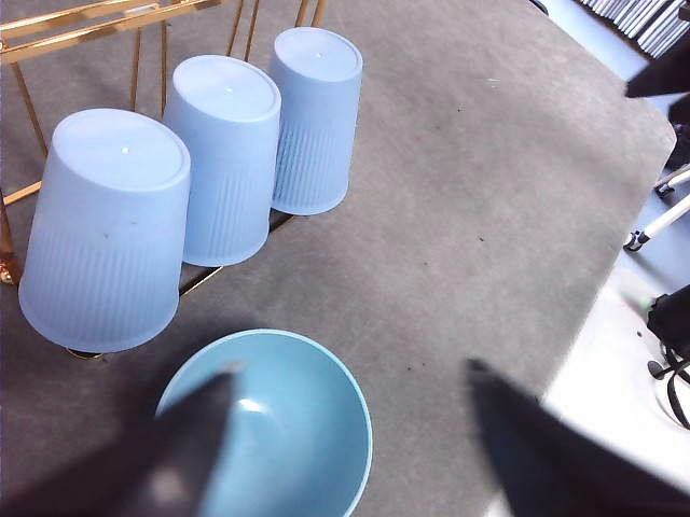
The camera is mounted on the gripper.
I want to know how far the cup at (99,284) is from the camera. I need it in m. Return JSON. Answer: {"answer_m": 0.238}
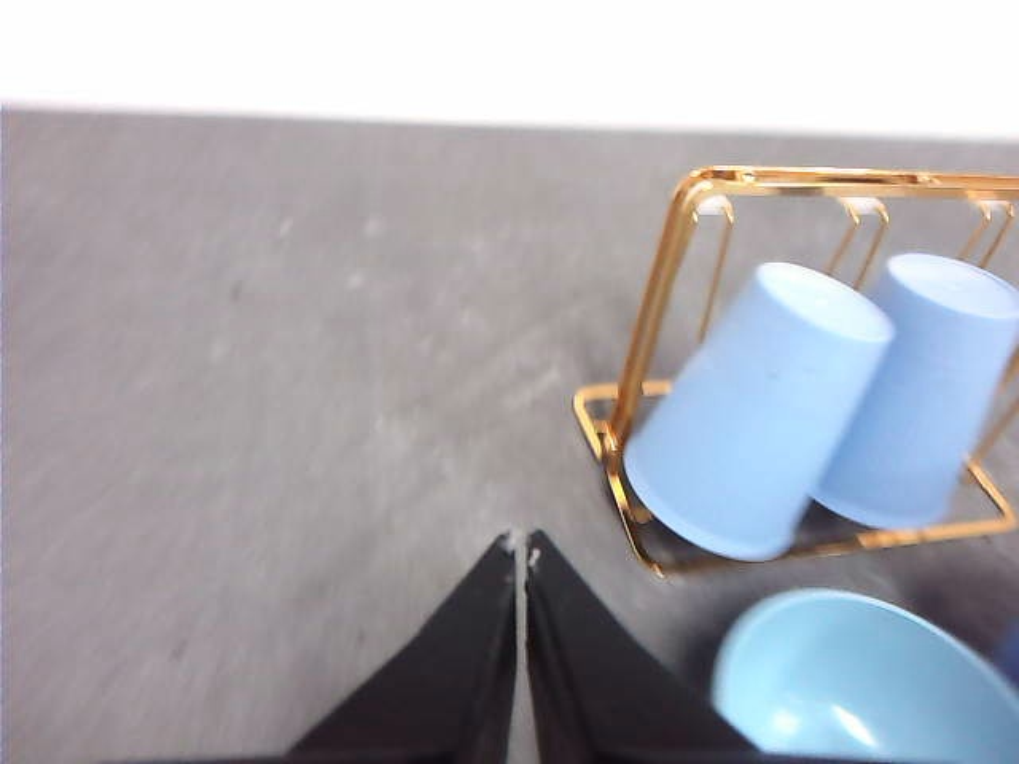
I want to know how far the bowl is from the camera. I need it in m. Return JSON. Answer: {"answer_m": 0.300}
